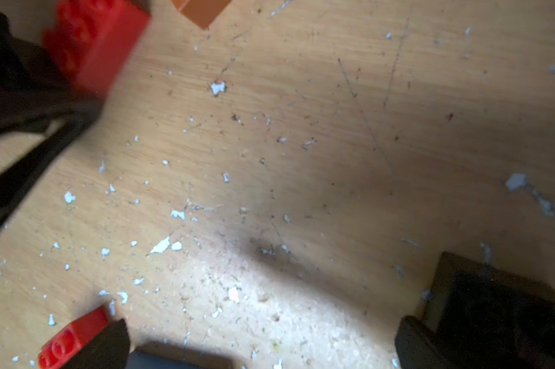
- Would a small rightward shift of the gripper, as seen by the wrist camera, take it toward or away from the small red brick located at (70, 342)?
A. toward
B. away from
- B. away from
- To shove the small red brick located at (70, 342) toward the middle of the image, which side of it do you press on, left or right?
A. right
B. left
- B. left
